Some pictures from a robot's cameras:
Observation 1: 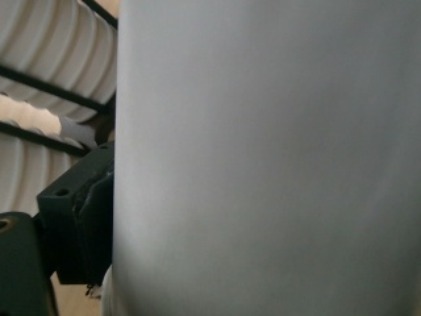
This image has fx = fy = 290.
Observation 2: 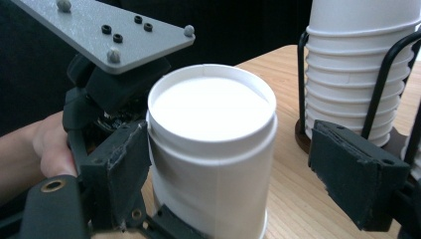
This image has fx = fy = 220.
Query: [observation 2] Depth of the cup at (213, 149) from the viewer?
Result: The cup at (213, 149) appears at a camera distance of 7.0 cm.
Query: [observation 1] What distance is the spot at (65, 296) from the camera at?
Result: The spot at (65, 296) sits 22.0 cm from the camera.
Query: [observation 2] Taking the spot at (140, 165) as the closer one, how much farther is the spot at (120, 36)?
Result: The spot at (120, 36) sits deeper in the scene than the spot at (140, 165), by 2.2 cm.
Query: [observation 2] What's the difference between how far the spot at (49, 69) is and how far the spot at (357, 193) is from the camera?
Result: The additional distance from the camera to the spot at (49, 69), beyond the spot at (357, 193), is 72.6 cm.
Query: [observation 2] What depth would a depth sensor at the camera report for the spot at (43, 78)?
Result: The spot at (43, 78) is at a depth of 80.1 cm.
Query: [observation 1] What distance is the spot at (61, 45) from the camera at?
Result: Along the camera's viewing axis, the spot at (61, 45) is 18.9 cm out.
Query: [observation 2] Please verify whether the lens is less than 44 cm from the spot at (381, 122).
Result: Yes
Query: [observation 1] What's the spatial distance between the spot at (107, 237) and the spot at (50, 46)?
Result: In the real scene, the spot at (107, 237) and the spot at (50, 46) are separated by 15.7 cm, point to point.
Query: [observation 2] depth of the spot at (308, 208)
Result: The scene depth at the spot at (308, 208) is 19.8 cm.
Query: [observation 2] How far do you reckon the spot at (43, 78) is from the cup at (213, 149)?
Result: The estimated distance from the cup at (213, 149) to the spot at (43, 78) is 97.2 cm.
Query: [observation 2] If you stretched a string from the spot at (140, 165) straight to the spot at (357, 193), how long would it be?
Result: As the crow flies, the spot at (140, 165) to the spot at (357, 193) is 7.3 cm.
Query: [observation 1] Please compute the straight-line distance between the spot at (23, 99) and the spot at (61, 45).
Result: As the crow flies, the spot at (23, 99) to the spot at (61, 45) is 4.6 cm.
